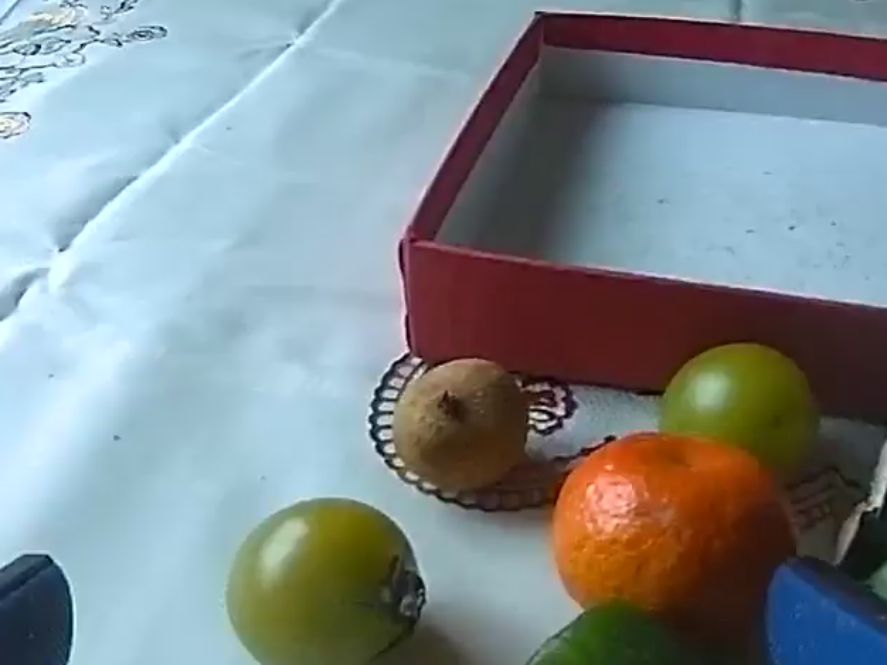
Operator: Dragging a cursor across the photo from the right edge to the left edge, which would it pass first, the brown fruit at pixel (462,423) or the green tomato at pixel (320,596)?
Robot: the brown fruit
Operator: Facing the camera, which way do I nudge the green tomato at pixel (320,596) so it gets nearer the brown fruit at pixel (462,423), my right or left?
Robot: left
